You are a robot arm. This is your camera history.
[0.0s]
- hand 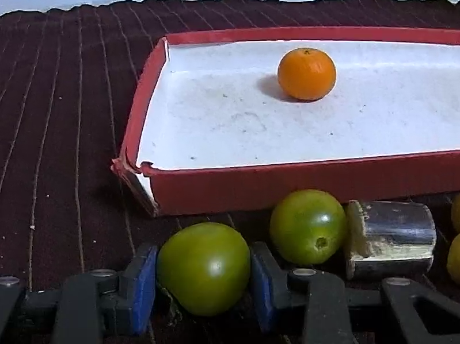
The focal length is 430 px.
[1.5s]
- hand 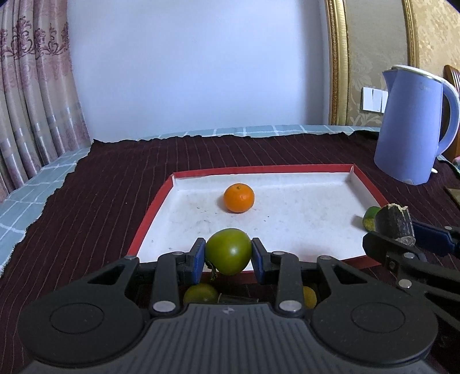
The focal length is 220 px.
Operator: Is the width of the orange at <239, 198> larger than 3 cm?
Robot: Yes.
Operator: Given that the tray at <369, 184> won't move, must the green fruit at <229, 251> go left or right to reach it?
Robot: right
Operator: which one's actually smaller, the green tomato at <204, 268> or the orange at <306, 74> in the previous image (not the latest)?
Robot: green tomato
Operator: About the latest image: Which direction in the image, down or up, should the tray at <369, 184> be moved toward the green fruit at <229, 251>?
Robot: down
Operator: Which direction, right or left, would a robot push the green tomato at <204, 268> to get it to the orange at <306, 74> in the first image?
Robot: right
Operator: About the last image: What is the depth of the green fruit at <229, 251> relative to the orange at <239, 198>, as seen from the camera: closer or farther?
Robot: closer
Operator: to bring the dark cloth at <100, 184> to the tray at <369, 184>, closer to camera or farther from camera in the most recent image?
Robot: closer
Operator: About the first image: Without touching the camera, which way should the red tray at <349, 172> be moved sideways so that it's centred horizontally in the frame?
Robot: left
